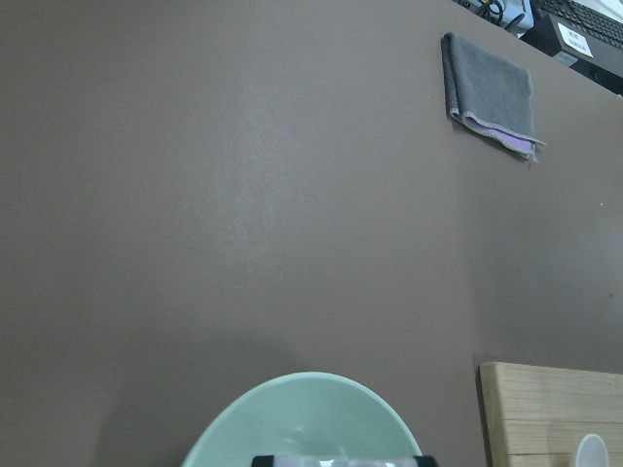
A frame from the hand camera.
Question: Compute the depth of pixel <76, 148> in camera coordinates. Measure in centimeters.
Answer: 26.6 cm

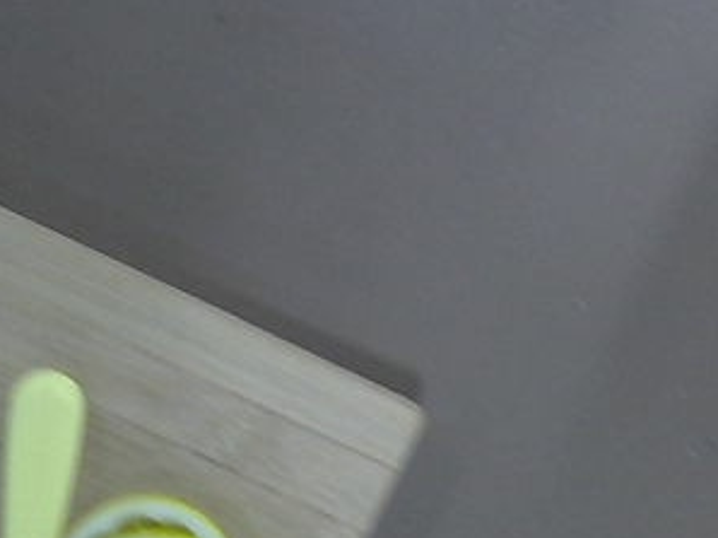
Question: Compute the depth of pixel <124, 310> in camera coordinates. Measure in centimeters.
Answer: 34.0 cm

